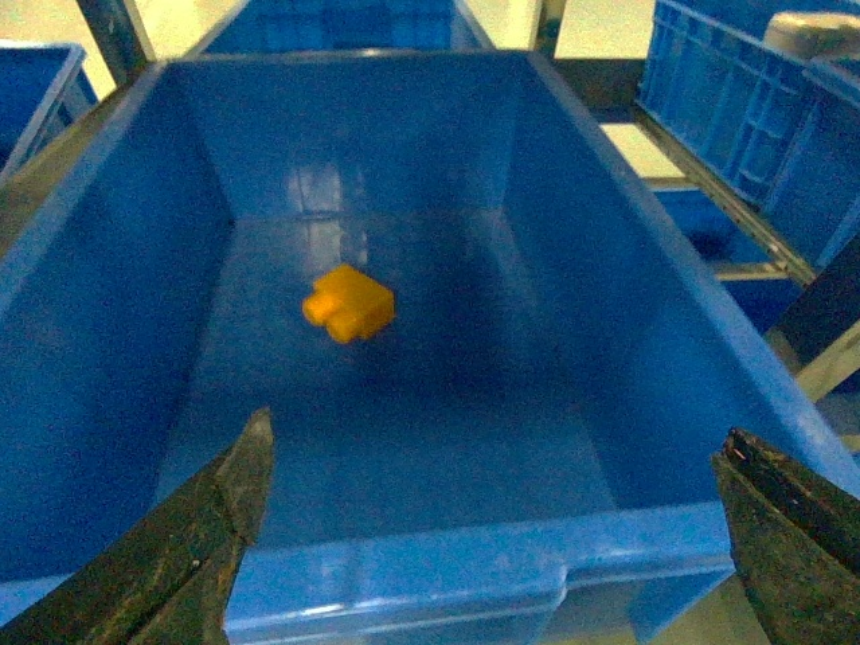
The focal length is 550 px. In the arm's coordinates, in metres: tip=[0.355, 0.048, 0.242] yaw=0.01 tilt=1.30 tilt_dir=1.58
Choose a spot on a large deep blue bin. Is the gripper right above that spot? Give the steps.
Large deep blue bin: at (405, 570)
Spot straight below the gripper: (475, 597)
Error right in the image ~ -0.020 m
Error up in the image ~ 0.007 m
Image right, in the arm's axes = (cos(yaw), sin(yaw)) = (cos(0.01), sin(0.01)) = (1.000, 0.010)
Image up, in the arm's axes = (-sin(yaw), cos(yaw)) = (-0.010, 1.000)
Move = error right * image right + error up * image up = -0.020 * (1.000, 0.010) + 0.007 * (-0.010, 1.000) = (-0.020, 0.007) m
Goal = tip + move = (0.355, 0.048) + (-0.020, 0.007) = (0.335, 0.055) m
Distance to move = sqrt((-0.020)**2 + 0.007**2) = 0.021 m
Lined up (within 0.02 m)? 0.021 >= 0.02, so no
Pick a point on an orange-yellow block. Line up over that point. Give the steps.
Orange-yellow block: at (348, 303)
Spot straight below the gripper: (475, 597)
Error right in the image ~ -0.085 m
Error up in the image ~ 0.281 m
Image right, in the arm's axes = (cos(yaw), sin(yaw)) = (cos(0.01), sin(0.01)) = (1.000, 0.010)
Image up, in the arm's axes = (-sin(yaw), cos(yaw)) = (-0.010, 1.000)
Move = error right * image right + error up * image up = -0.085 * (1.000, 0.010) + 0.281 * (-0.010, 1.000) = (-0.088, 0.280) m
Goal = tip + move = (0.355, 0.048) + (-0.088, 0.280) = (0.267, 0.328) m
Distance to move = sqrt((-0.088)**2 + 0.280**2) = 0.294 m
Lined up before moving (within 0.02 m)? 0.294 >= 0.02, so no
